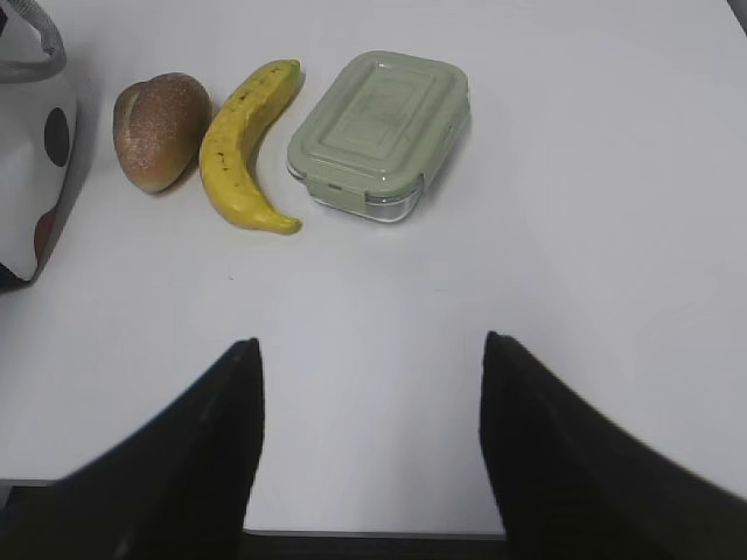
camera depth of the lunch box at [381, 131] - 41 cm
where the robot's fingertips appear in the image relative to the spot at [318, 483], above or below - Above
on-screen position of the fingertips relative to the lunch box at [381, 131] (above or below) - Below
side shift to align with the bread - Left: 16 cm
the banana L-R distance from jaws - Left: 9 cm
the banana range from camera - 47 cm
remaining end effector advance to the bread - 35 cm
